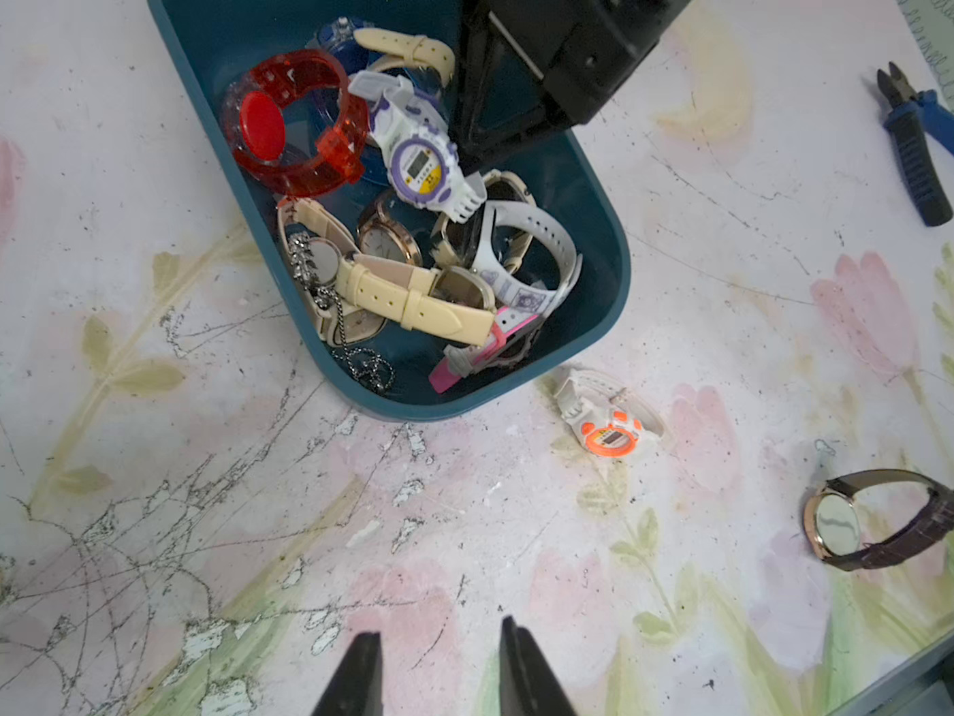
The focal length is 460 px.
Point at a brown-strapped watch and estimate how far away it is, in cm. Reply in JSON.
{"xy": [830, 518], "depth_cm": 30.8}
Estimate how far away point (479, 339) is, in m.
0.213
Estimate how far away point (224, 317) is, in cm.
23.1
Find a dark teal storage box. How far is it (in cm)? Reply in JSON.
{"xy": [222, 35], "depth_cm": 24.1}
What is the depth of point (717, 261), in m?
0.333
